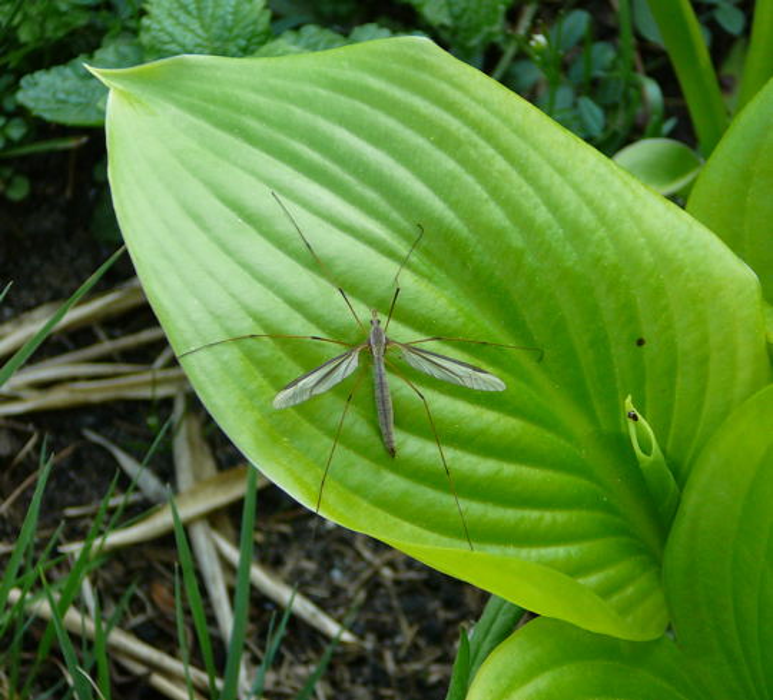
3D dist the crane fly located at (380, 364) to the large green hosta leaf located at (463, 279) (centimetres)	2.5
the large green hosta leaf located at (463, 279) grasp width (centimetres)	8.1
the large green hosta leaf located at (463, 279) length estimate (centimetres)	12.8
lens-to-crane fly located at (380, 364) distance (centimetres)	27.0
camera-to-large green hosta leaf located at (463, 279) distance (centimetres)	28.3
